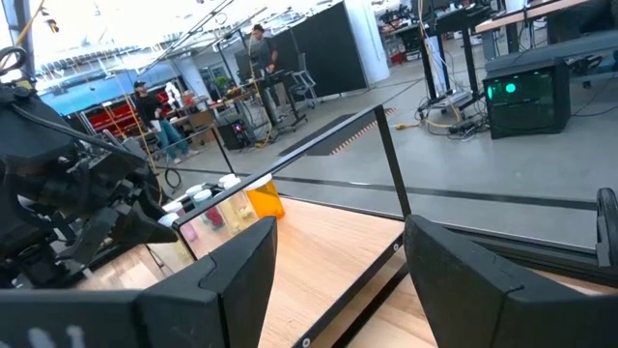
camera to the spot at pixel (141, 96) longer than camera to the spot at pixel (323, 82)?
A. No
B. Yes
A
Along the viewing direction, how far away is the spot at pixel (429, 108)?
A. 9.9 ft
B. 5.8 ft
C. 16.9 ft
A
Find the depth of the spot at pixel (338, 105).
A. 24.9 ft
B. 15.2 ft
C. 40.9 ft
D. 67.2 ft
B
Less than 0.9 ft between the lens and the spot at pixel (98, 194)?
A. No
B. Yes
A
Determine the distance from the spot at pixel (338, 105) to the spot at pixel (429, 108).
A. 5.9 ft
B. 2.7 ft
A
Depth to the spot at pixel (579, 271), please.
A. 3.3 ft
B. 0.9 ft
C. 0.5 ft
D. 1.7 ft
B
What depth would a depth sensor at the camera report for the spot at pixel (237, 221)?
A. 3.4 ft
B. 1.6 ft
B
